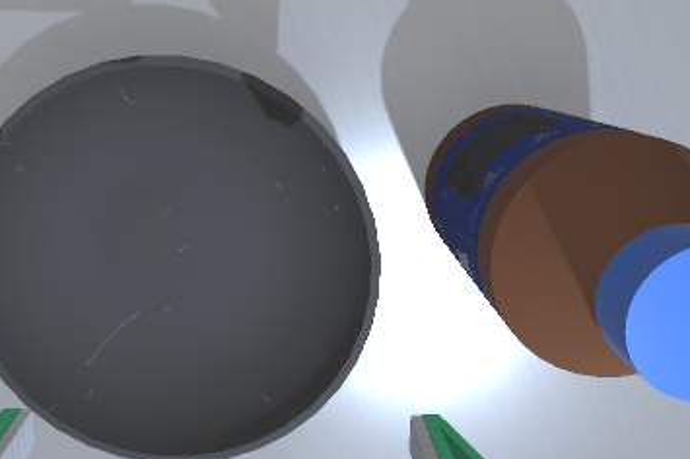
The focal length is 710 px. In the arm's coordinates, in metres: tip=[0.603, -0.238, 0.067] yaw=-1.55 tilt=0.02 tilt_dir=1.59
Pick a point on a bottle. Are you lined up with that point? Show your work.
Bottle: pixel (613, 251)
Spot straight below the gripper: (256, 243)
Gap right in the picture ≈ 0.075 m
Gap up in the picture ≈ 0.027 m
Picture right, in the arm's axes = (cos(yaw), sin(yaw)) = (cos(-1.55), sin(-1.55)) = (0.021, -1.000)
Picture up, in the arm's axes = (-sin(yaw), cos(yaw)) = (1.000, 0.021)
Move = gap right × picture right + gap up × picture up = 0.075 × (0.021, -1.000) + 0.027 × (1.000, 0.021) = (0.029, -0.074) m
Target = tip + move = (0.603, -0.238) + (0.029, -0.074) = (0.632, -0.312) m
Length of the move = √(0.029² + (-0.074)²) = 0.079 m
Lined up (within 0.02 m)? 0.079 ≥ 0.02, so no
